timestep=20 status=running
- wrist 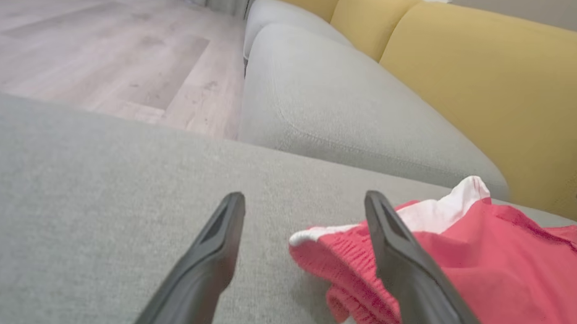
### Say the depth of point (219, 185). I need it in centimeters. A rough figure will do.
24 cm.

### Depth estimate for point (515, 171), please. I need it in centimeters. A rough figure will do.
About 67 cm from the camera.

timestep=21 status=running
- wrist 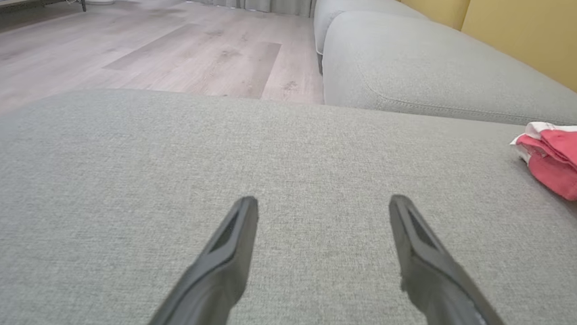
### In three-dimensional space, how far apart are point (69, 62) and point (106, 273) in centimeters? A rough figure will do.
~174 cm

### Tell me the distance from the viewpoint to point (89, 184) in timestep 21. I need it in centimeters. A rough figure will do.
It's 24 cm away.

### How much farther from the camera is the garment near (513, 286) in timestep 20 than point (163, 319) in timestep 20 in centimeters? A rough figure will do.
by 12 cm

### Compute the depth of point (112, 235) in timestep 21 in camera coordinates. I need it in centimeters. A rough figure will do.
Roughly 20 cm.

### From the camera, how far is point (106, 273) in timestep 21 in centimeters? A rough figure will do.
Looks like 18 cm.

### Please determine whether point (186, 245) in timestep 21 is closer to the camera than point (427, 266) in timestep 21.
nope

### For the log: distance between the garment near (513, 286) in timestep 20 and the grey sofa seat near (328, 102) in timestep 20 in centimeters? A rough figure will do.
Close to 46 cm.

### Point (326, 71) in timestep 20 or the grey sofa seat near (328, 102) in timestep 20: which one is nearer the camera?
It's the grey sofa seat near (328, 102) in timestep 20.

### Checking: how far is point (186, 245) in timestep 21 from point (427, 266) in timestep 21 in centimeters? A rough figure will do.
About 15 cm, straight-line.

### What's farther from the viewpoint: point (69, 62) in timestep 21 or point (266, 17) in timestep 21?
Point (266, 17) in timestep 21 is farther.

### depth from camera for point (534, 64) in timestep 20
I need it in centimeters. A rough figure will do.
I'd say 70 cm.

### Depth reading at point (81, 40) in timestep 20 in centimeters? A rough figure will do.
It's 142 cm away.

